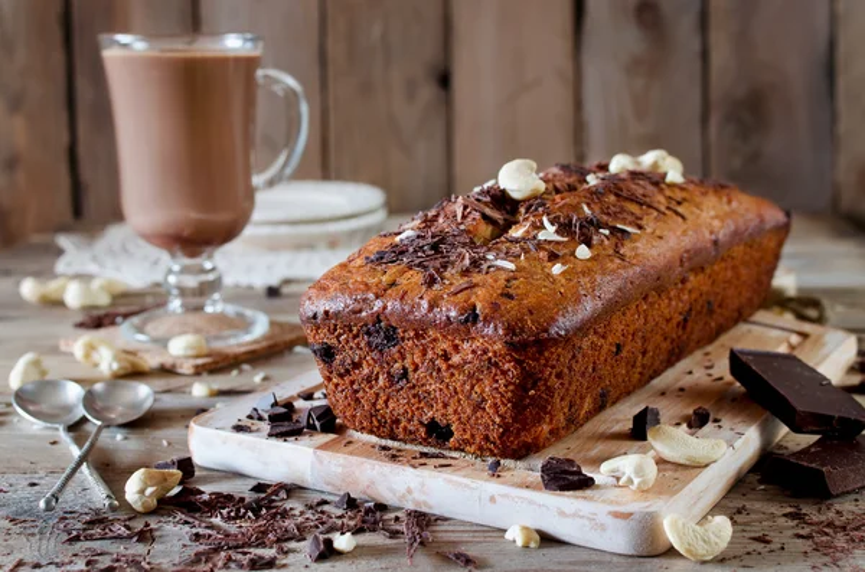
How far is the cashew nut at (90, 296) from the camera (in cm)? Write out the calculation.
Edges: (63, 301), (111, 295)
Real size ≈ 2.3 cm
Size in the image = √((111 − 63)² + (301 − 295)²) = 48 px
Focal length ≈ 2390 px
Depth = focal length × real size ÷ size in the image = 2390 × 2.3 ÷ 48 = 114.5 cm
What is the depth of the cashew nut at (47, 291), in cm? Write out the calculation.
Edges: (18, 288), (66, 287)
Real size ≈ 2.3 cm
Size in the image = √((66 − 18)² + (288 − 287)²) = 48 px
Depth = focal length × real size ÷ size in the image = 2390 × 2.3 ÷ 48 = 114.5 cm
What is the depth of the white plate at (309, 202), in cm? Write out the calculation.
Edges: (255, 203), (386, 199)
Real size ≈ 6.8 cm
Size in the image = √((386 − 255)² + (203 − 199)²) = 131 px
Depth = focal length × real size ÷ size in the image = 2390 × 6.8 ÷ 131 = 124.1 cm
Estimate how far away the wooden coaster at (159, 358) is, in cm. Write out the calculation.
Edges: (60, 349), (305, 337)
Real size ≈ 10.3 cm
Size in the image = √((305 − 60)² + (349 − 337)²) = 245 px
Depth = focal length × real size ÷ size in the image = 2390 × 10.3 ÷ 245 = 100.5 cm
